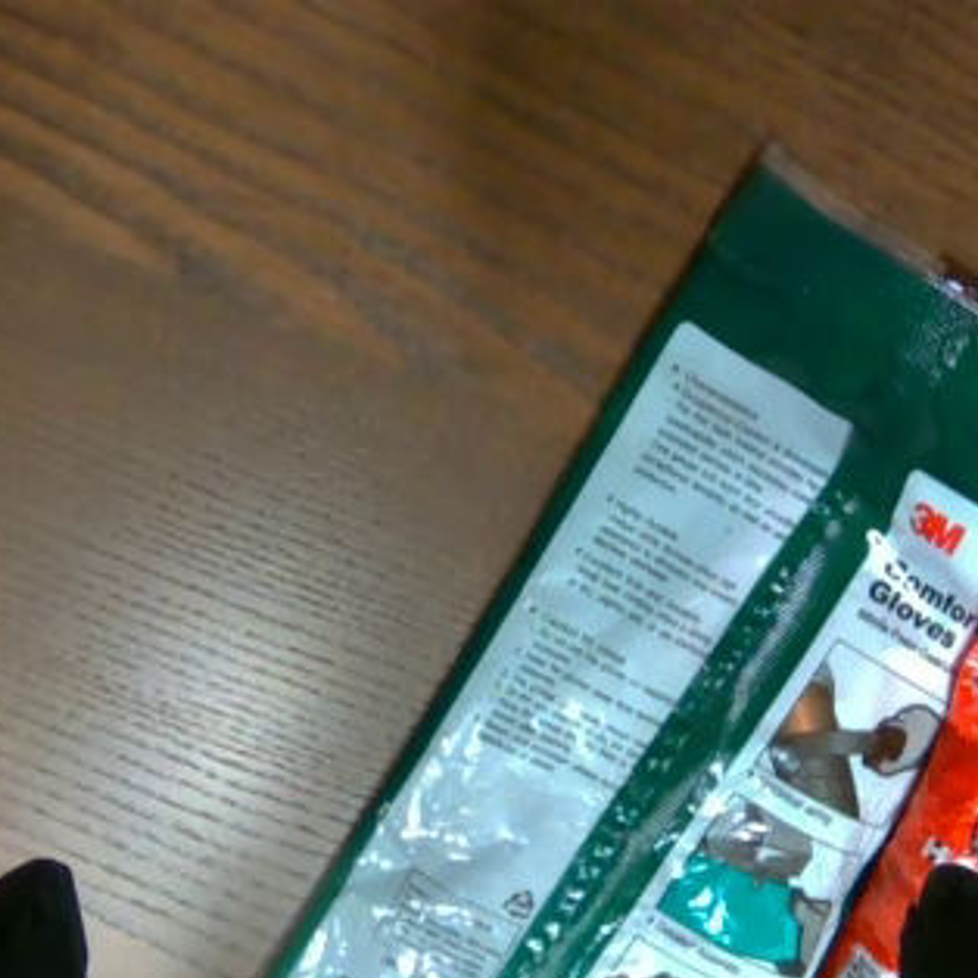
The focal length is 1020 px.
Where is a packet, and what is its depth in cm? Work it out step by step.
Position in the image: (858, 468)
Endpoints: (477, 630), (852, 881)
Size in pixels = √((852 − 477)² + (881 − 630)²) = 451 px
Actual size ≈ 12.0 cm
Distance = focal length × actual size / size in pixels = 1020 × 12.0 / 451 = 27.1 cm
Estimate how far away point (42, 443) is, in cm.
25.3
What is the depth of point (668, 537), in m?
0.252
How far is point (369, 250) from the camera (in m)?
0.246
